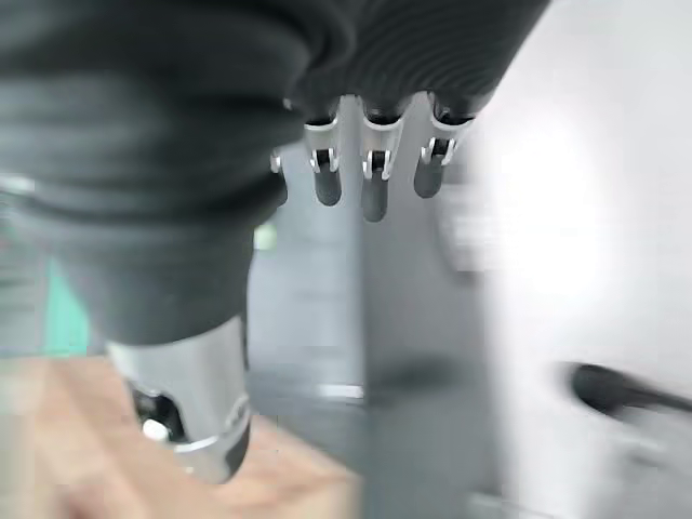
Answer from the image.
Point column 236, row 418 — depth? Roughly is fine. -> 8 cm
Order point column 372, row 127 and point column 357, row 68 by distance to the camera: which is closest? -> point column 357, row 68
At what distance from the camera does point column 401, row 60 appear? Roughly is fine. -> 7 cm
Tell me how far into the scene point column 510, row 32 sits, measured from the camera. Roughly is fine. -> 6 cm
If you stretched a string from point column 374, row 190 straight to point column 401, row 60, how long would it be? Roughly is fine. -> 11 cm
